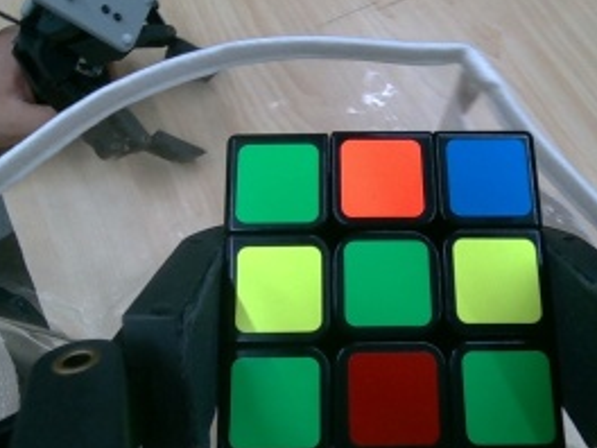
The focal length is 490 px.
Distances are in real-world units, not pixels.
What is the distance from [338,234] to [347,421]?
3.2cm

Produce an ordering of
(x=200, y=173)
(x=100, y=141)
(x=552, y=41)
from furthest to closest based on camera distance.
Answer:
(x=552, y=41) → (x=200, y=173) → (x=100, y=141)

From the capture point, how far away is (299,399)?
0.269 ft

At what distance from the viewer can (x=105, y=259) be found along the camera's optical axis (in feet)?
1.211

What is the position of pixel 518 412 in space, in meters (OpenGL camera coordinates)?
(0.036, -0.031, -0.078)

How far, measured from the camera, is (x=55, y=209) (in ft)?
1.253

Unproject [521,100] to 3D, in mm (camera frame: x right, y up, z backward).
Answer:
(190, 105, -405)

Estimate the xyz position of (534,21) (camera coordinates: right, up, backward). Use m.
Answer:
(0.216, 0.185, -0.432)

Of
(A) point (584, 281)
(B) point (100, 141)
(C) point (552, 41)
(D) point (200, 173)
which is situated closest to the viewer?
(A) point (584, 281)

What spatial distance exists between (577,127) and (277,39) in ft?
1.083

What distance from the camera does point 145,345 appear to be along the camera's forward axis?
0.068 m

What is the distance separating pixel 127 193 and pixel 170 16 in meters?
0.168

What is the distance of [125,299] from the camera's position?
35.9 centimetres

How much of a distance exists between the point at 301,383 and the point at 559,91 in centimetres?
41.9

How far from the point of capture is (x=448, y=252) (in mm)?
87

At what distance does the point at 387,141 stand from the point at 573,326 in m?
0.046

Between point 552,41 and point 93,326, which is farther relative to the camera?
point 552,41

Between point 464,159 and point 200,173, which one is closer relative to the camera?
point 464,159

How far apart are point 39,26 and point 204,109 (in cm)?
13.5

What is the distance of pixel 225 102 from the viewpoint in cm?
41.0

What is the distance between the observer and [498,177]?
90mm

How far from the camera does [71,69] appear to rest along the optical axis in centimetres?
31.7

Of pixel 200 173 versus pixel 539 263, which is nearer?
pixel 539 263
